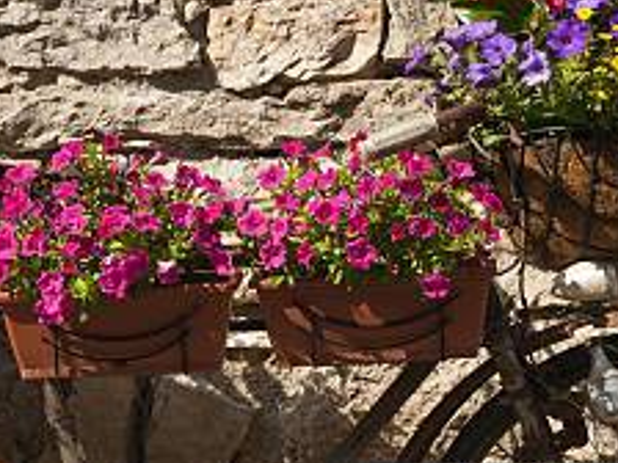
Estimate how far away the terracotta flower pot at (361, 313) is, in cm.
401.2
